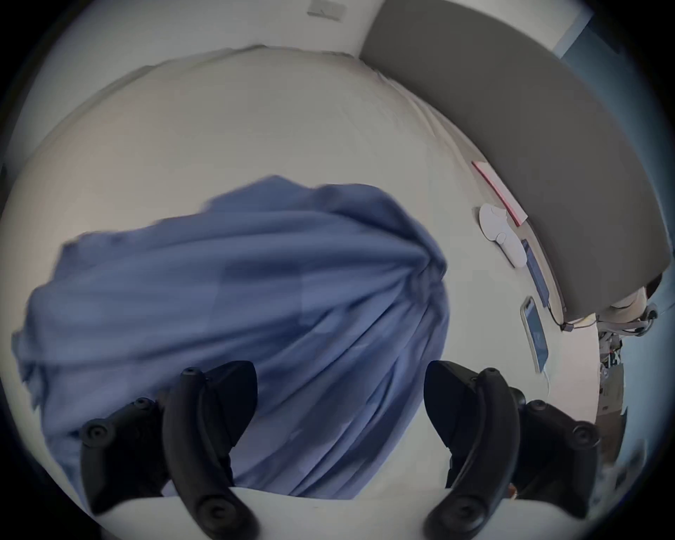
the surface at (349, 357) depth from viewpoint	0.154m
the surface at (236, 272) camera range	0.145m
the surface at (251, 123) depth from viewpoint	0.244m
